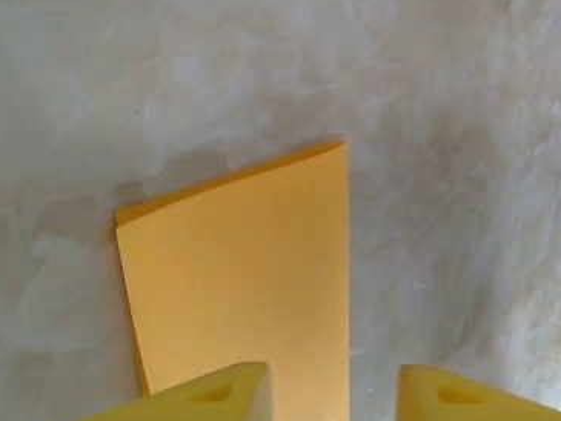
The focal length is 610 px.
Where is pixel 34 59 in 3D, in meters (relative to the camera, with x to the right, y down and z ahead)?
(-0.055, -0.034, 0.138)

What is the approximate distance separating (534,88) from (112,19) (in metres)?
0.29

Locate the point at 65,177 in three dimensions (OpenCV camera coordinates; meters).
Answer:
(-0.052, -0.008, 0.151)

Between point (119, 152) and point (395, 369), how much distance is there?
197 mm

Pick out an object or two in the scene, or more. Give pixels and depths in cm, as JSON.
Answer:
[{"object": "thin orange-yellow paper sheet", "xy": [248, 275], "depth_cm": 20.6}]

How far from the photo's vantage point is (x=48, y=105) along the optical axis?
14.3 cm

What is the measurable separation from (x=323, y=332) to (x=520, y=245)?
0.684ft

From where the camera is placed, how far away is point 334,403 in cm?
26.5

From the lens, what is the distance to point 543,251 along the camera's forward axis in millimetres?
436

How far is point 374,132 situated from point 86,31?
0.420ft

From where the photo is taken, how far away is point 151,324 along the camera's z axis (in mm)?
181

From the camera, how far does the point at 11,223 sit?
0.14m

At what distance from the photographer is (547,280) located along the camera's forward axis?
0.46 m

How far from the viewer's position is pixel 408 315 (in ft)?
0.98

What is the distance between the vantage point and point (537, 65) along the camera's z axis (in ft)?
1.15

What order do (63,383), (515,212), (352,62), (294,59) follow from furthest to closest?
1. (515,212)
2. (352,62)
3. (294,59)
4. (63,383)

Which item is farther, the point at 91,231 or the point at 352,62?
the point at 352,62

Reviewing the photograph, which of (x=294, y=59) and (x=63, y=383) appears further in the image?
(x=294, y=59)
